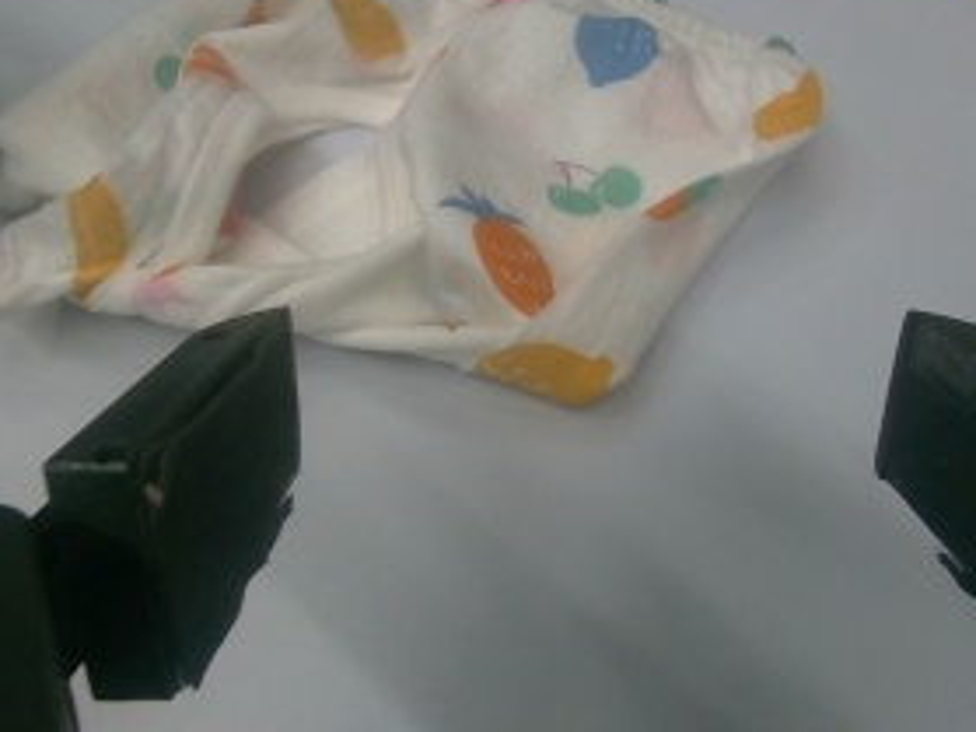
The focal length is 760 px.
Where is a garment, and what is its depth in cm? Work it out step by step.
Location: (582, 124)
Edges: (58, 80), (756, 189)
Size in pixels = sqrt((756 - 58)^2 + (189 - 80)^2) = 706 px
Actual size ≈ 21.9 cm
Distance from the camera = focal length * actual size / size in pixels = 760 * 21.9 / 706 = 23.6 cm
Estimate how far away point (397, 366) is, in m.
0.204
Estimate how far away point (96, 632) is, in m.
0.065
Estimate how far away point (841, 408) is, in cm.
18.9
